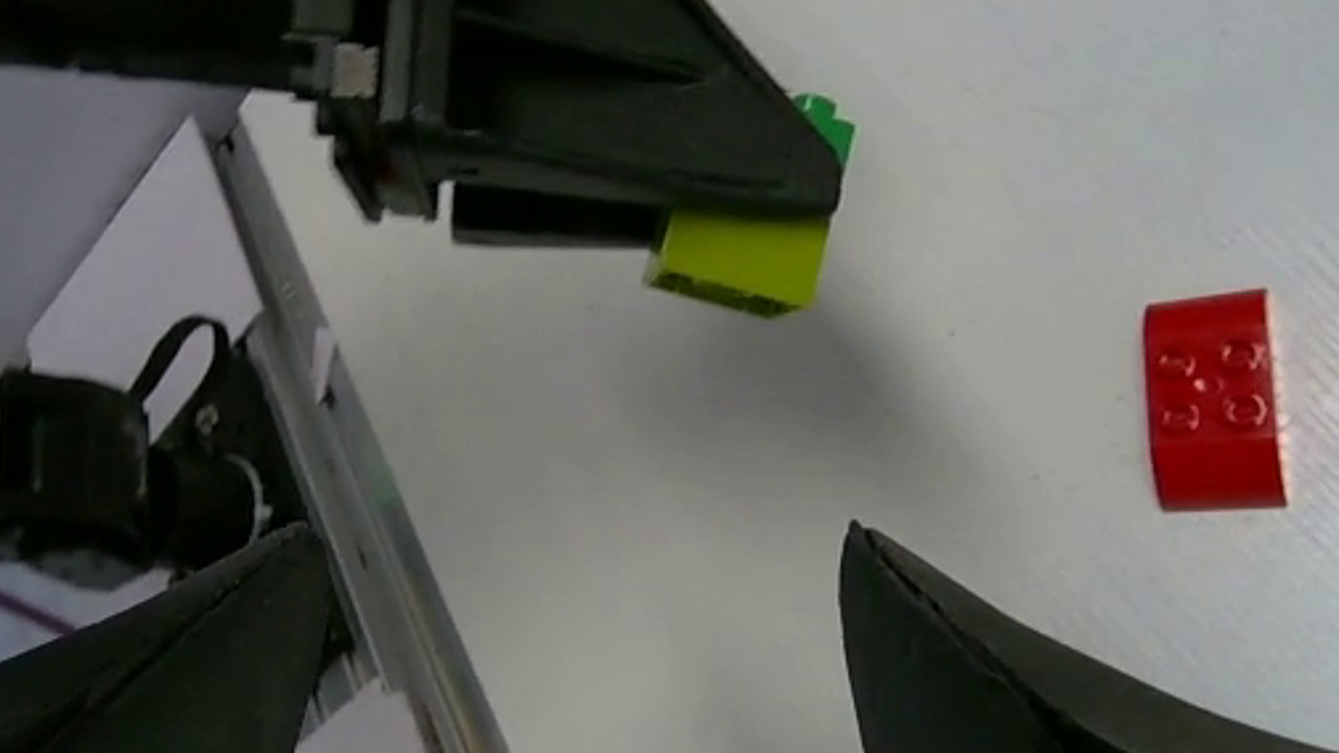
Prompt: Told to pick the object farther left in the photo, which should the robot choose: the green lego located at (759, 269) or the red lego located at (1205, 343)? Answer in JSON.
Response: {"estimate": "the green lego"}

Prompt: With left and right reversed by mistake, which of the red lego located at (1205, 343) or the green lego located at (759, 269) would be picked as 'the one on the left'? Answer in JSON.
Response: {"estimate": "the red lego"}

